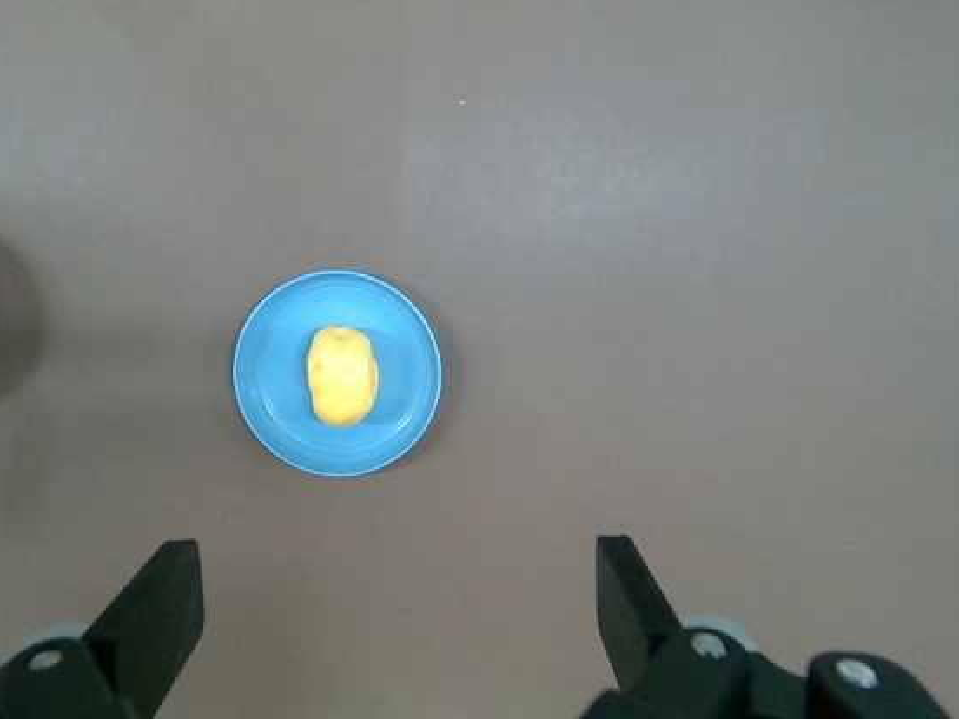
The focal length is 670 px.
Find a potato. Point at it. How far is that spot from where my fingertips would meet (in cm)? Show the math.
Where the fingertips would meet: pixel (399, 549), depth ≈ 16.4 cm
Potato: pixel (344, 377), depth ≈ 60.7 cm
Forward = object depth - fingertip depth = 60.7 - 16.4 = 44.3 cm
Right of the fingertips ≈ -7.8 cm
Down from the fingertips ≈ 0.6 cm
Distance = sqrt(forward^2 + right^2 + down^2) = sqrt(44.3^2 + (-7.8)^2 + 0.6^2) = 45.0 cm
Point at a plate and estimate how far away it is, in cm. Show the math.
Location: (407, 356)
Edge pixels: (231, 374), (442, 374)
Size in pixels = 442 - 231 = 211 px
Physical size ≈ 20.2 cm
Distance = focal length * physical size / size in pixels = 670 * 20.2 / 211 = 64.1 cm
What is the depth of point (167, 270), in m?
0.66
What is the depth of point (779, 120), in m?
0.63
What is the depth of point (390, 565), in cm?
67.9
